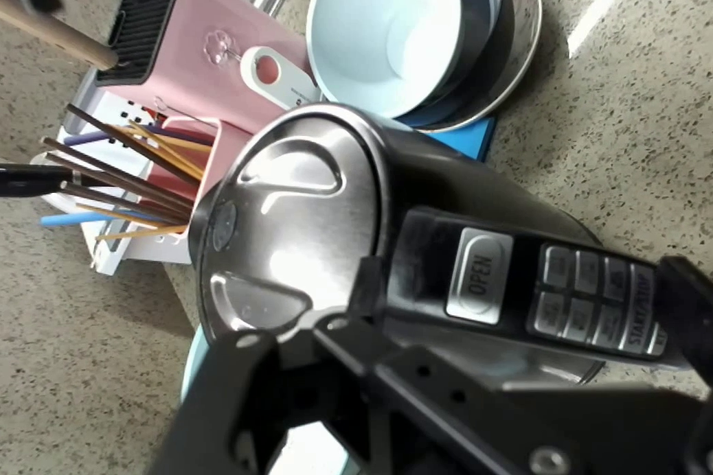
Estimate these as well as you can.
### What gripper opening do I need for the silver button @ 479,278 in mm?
17 mm.

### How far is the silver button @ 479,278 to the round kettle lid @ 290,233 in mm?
78 mm.

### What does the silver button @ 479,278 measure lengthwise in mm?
29 mm.

